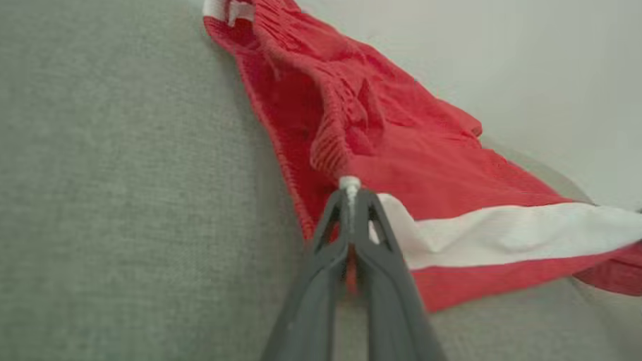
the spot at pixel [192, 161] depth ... 0.132 m.
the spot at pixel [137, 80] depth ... 0.146 m.
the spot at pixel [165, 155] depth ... 0.128 m.
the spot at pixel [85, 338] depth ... 0.084 m.
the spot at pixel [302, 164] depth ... 0.148 m.
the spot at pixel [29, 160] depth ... 0.102 m.
